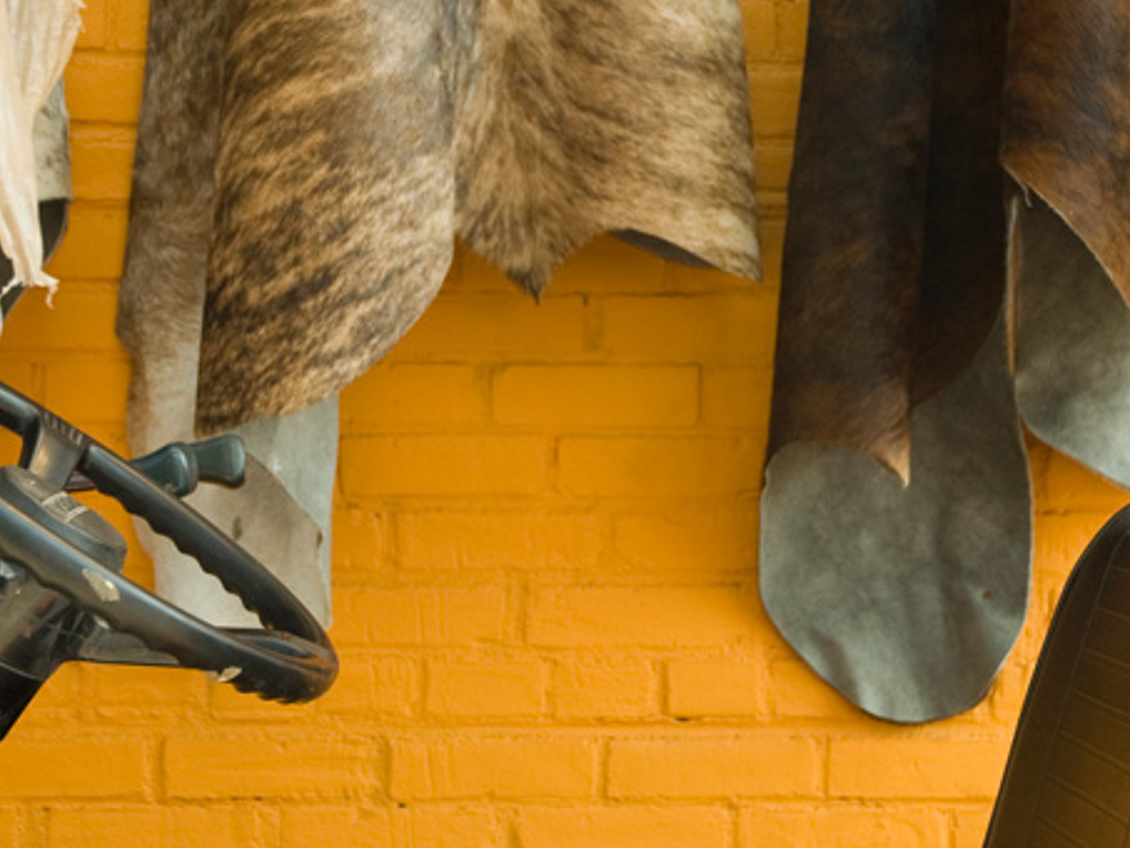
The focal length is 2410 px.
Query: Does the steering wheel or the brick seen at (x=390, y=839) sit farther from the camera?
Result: brick
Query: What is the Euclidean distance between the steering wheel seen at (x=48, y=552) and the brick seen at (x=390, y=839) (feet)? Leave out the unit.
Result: 3.4
